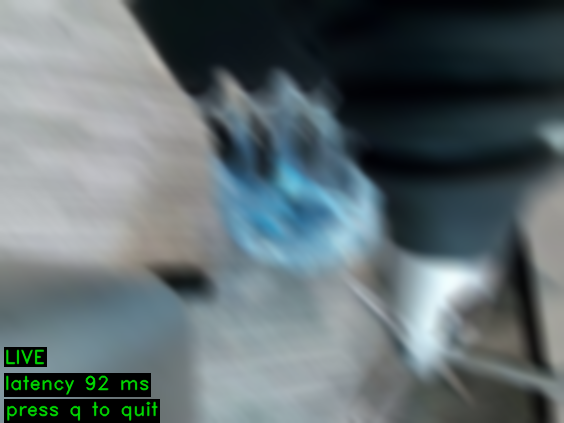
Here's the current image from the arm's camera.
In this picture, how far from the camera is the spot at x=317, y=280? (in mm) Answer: 641
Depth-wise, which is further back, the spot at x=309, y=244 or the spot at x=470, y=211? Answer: spot at x=309, y=244
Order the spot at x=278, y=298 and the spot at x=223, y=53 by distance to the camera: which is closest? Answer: spot at x=223, y=53
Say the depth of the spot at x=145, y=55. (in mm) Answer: 607
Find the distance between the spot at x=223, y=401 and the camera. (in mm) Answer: 529
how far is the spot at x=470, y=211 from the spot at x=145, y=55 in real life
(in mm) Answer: 760
